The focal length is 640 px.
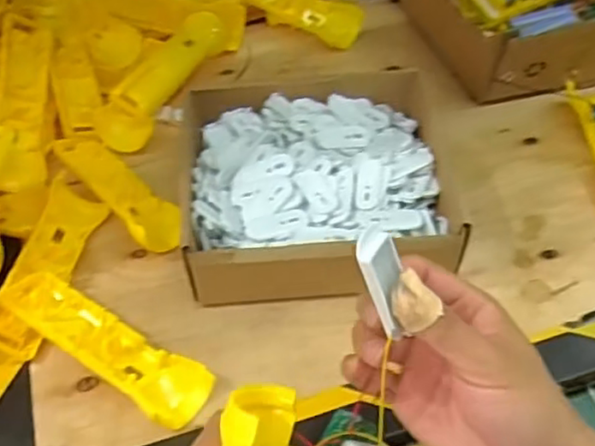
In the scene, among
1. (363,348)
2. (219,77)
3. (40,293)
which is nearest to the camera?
(363,348)

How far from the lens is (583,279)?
19.77 inches

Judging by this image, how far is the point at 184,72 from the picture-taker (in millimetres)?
668

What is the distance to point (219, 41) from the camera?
0.707 m

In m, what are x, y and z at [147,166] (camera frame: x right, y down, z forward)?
(-0.142, -0.054, 0.610)

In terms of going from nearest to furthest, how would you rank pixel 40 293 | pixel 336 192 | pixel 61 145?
pixel 40 293, pixel 336 192, pixel 61 145

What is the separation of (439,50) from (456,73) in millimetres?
41

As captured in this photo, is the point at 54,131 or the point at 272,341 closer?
the point at 272,341

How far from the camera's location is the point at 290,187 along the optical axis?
1.670ft

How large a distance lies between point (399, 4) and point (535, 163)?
0.970 ft

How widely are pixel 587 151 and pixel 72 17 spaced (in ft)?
1.735

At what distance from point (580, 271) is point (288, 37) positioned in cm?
41.2

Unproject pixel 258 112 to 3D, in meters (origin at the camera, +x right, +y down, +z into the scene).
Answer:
(-0.034, -0.097, 0.570)

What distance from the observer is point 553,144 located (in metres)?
0.606

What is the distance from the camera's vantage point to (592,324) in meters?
0.473

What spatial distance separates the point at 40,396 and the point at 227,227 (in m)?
0.179

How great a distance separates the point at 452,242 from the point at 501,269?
0.232 ft

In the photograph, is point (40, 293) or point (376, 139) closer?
point (40, 293)

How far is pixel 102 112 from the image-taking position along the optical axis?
2.005ft

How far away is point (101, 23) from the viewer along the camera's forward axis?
0.693m

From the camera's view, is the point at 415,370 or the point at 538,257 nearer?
the point at 415,370

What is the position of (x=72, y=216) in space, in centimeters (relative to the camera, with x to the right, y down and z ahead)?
(-19.2, -0.6, 54.3)

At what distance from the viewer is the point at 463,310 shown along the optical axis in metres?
0.325
